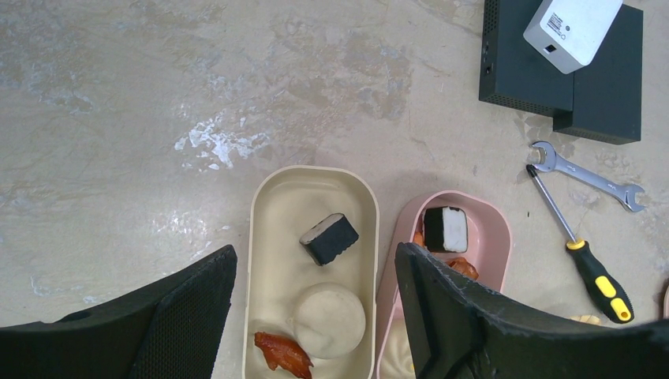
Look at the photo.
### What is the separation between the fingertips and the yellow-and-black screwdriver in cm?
~37.0cm.

